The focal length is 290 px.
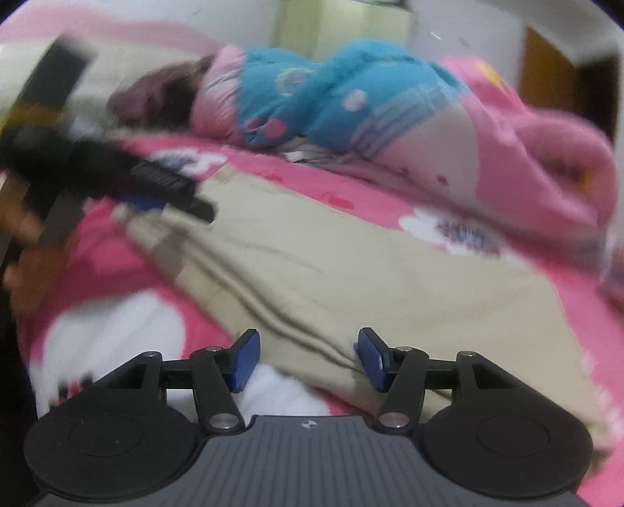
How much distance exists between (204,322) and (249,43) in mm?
2217

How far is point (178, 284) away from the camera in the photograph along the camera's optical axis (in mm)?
203

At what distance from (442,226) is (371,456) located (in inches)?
17.79

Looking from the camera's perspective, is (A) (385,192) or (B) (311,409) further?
(A) (385,192)

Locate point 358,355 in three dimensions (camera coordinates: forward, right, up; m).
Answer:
(0.131, 0.023, -0.042)

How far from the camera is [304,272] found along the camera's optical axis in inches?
7.75

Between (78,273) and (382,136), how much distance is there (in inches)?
22.30

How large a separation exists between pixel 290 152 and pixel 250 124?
140 mm

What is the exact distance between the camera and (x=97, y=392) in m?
0.06

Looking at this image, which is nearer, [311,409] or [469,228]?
[311,409]

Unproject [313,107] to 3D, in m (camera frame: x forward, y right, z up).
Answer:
(0.662, 0.009, 0.405)

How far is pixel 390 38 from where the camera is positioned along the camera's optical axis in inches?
64.62

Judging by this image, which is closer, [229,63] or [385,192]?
[385,192]

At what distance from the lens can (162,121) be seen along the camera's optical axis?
887 mm

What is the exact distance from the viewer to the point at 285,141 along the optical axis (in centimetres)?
74.2

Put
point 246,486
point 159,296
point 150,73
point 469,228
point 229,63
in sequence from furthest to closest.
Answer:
point 150,73
point 229,63
point 469,228
point 159,296
point 246,486

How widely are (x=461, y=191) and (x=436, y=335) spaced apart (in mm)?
435

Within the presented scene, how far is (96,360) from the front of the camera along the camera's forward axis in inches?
5.19

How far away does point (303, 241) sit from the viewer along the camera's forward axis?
236 millimetres

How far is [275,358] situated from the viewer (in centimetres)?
13.5

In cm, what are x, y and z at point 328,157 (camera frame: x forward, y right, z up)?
(71.2, 4.8, 28.2)

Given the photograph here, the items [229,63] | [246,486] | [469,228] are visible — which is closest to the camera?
[246,486]

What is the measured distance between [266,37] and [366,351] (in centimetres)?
249.1
